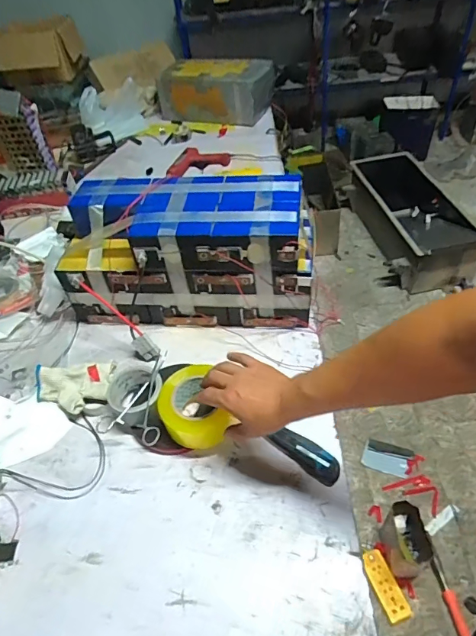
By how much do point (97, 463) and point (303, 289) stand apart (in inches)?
18.43

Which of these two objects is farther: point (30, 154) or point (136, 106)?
point (136, 106)

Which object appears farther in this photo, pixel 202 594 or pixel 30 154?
pixel 30 154

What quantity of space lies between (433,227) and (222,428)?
178.6 centimetres

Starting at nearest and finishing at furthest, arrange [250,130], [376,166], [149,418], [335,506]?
[335,506]
[149,418]
[250,130]
[376,166]

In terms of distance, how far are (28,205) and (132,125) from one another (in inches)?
22.54

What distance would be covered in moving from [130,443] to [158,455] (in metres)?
0.058

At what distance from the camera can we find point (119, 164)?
1.496m

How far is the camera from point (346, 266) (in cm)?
205.4

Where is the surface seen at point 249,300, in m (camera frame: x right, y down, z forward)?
(0.022, -0.034, 0.833)

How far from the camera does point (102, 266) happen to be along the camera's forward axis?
2.729 ft

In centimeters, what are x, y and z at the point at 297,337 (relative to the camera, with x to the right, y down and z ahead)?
(12.0, 3.8, 86.0)

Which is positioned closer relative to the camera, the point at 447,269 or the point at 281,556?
the point at 281,556

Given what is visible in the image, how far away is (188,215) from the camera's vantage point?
777 millimetres

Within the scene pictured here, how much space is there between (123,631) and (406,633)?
0.892m

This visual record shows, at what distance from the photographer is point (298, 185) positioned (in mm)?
822

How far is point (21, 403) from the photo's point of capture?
2.605 ft

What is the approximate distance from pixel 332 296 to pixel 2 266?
1.319 meters

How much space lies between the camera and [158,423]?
2.301ft

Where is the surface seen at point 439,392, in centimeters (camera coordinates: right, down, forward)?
(19.3, 7.2, 41.0)

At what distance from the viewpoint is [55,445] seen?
75.1 cm

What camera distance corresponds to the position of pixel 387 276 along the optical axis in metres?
1.981

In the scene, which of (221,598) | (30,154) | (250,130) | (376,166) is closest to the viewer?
(221,598)
